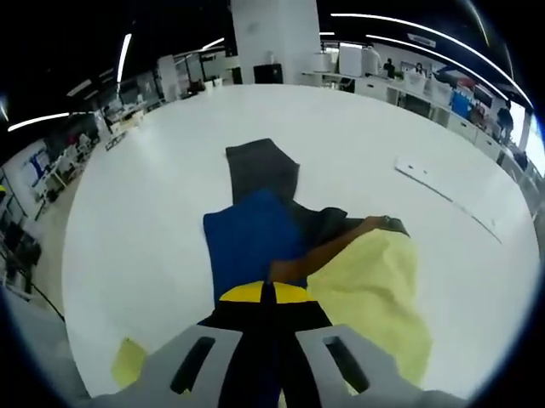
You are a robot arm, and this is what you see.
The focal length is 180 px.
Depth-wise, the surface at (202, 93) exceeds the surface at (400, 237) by 103.4 cm.
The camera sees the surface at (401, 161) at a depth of 25.8 cm.
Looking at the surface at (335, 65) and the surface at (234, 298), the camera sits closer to the surface at (234, 298).
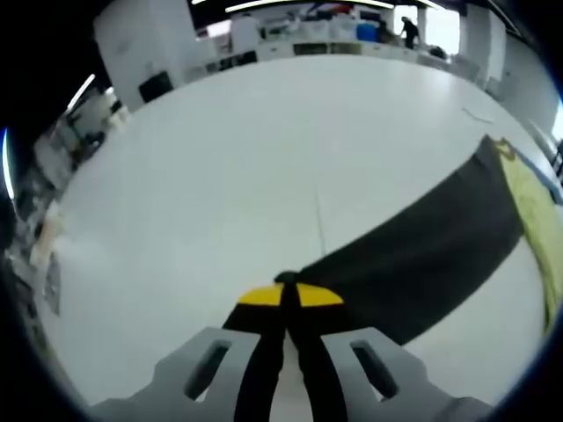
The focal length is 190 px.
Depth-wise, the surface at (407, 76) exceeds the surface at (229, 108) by 7.4 cm.
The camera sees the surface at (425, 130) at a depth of 21.0 cm.
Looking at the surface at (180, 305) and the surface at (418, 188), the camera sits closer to the surface at (180, 305).
